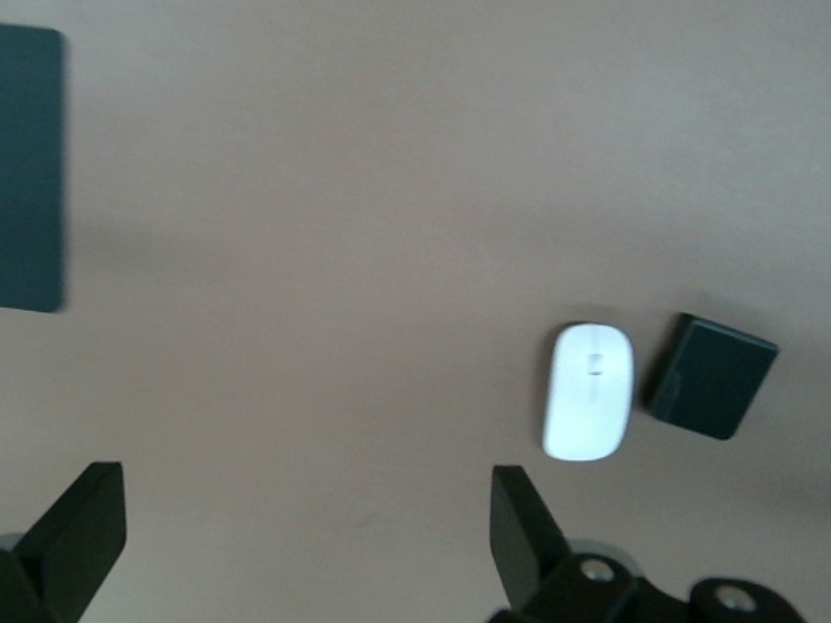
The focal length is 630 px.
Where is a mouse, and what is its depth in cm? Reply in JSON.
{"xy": [587, 391], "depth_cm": 45.9}
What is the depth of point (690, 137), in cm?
43.8
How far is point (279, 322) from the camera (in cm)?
47.6
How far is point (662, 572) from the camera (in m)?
0.520
